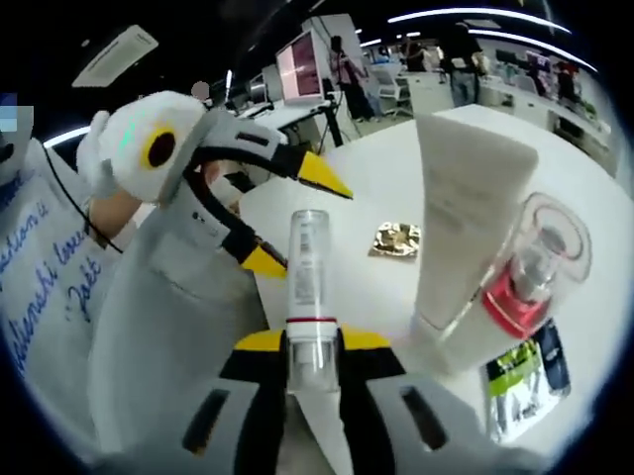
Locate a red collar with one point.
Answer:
(516,311)

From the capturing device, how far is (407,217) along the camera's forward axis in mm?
288

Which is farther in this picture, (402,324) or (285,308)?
(285,308)

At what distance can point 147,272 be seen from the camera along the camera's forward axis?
0.199m

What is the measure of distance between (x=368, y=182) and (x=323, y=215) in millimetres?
273

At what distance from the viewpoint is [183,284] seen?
0.260m

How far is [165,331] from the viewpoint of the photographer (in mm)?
188

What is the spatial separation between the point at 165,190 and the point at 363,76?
146.18 inches

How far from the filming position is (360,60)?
2.478 metres

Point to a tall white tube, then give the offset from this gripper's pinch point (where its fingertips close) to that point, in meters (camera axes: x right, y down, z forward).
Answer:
(464, 213), offset (0.056, -0.066, -0.052)

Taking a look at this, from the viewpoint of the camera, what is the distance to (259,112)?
1.207 meters

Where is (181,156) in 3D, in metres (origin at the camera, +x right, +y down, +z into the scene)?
(-0.091, -0.055, 0.114)

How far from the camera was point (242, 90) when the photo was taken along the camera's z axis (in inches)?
125.11

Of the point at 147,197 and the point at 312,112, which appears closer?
the point at 147,197

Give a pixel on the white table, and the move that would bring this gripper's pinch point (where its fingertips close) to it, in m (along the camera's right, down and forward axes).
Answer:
(371, 183), offset (0.098, -0.158, 0.253)

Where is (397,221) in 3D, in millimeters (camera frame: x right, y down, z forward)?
(122, -23, 289)

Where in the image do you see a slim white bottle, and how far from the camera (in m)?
[306, 272], 0.122 m

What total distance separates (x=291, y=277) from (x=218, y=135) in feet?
0.383

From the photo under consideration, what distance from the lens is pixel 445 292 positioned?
11.0 centimetres

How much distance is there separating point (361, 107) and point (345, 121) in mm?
1256

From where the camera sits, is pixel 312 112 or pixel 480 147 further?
pixel 312 112
